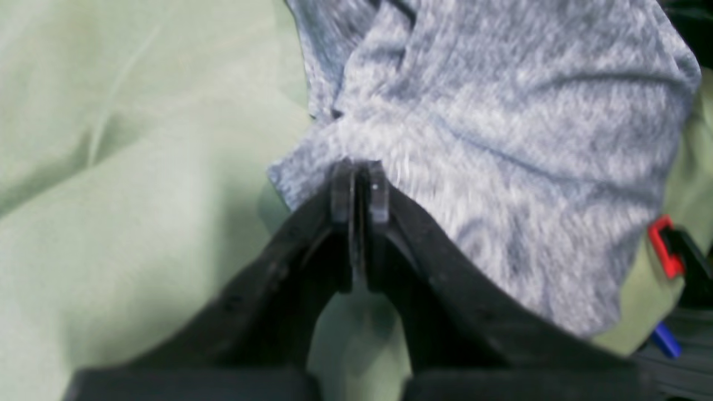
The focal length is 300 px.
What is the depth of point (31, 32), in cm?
11.7
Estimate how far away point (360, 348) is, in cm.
12.9
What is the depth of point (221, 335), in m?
0.054
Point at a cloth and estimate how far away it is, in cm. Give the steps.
Pixel: (513, 101)
Endpoints: (307, 74), (664, 182)
Size in the image = √((664 − 307)² + (182 − 74)²) = 373 px
Real size ≈ 18.7 cm
Depth = focal length × real size ÷ size in the image = 300 × 18.7 ÷ 373 = 15.0 cm
